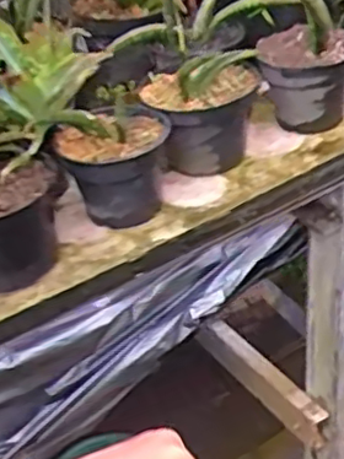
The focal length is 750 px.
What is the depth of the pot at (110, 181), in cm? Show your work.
Opposite edges: (128, 107), (127, 228)
Real size ≈ 12.7 cm
Size in pixels = √((128 − 127)² + (228 − 107)²) = 121 px
Depth = focal length × real size ÷ size in pixels = 750 × 12.7 ÷ 121 = 78.7 cm
